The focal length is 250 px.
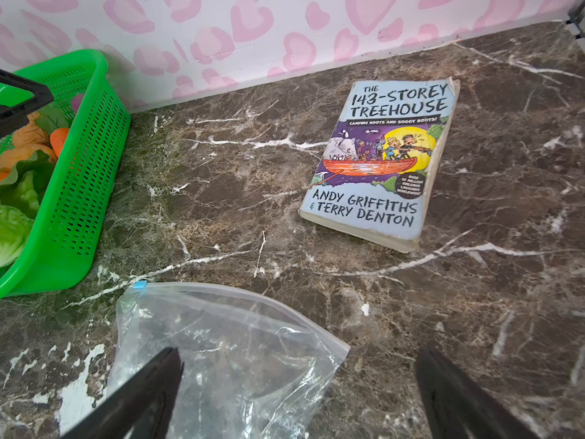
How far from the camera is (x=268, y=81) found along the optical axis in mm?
420

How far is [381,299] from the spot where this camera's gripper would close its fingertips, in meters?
0.18

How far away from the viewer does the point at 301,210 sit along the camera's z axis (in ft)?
0.94

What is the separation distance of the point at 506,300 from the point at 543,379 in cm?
6.0

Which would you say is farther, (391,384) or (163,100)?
(163,100)

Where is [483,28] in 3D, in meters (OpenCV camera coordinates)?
(0.278, -0.260, 0.354)

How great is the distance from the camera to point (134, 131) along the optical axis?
0.45m

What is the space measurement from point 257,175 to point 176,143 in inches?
6.67

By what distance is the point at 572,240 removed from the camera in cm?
23.0

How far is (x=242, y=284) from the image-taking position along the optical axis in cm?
29.2

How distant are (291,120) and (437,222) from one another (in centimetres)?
23.9

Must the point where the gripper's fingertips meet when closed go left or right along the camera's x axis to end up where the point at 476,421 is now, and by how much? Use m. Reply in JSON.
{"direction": "right", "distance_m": 0.047}

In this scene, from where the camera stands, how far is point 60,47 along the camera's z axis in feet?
1.35

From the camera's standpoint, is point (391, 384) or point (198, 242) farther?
point (198, 242)

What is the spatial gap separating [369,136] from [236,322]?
0.840 ft

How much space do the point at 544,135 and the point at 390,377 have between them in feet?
0.99

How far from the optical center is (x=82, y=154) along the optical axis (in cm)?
34.0

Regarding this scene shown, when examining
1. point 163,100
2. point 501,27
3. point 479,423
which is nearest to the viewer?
point 479,423

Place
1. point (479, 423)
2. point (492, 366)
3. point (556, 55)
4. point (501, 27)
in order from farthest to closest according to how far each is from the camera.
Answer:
1. point (501, 27)
2. point (556, 55)
3. point (492, 366)
4. point (479, 423)

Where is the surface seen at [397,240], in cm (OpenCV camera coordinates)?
(10.3, 1.9, 23.8)

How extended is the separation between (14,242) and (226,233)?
258mm

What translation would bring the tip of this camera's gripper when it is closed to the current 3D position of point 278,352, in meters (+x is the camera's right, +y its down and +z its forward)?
(-0.015, 0.078, 0.160)

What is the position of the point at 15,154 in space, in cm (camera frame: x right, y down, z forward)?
(-42.9, -9.5, 38.7)

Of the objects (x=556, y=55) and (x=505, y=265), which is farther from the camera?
(x=556, y=55)

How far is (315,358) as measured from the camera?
9.02 inches

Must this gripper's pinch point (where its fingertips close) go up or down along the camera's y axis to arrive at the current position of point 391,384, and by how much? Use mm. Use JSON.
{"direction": "down", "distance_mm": 90}

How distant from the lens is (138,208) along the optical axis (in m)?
0.38
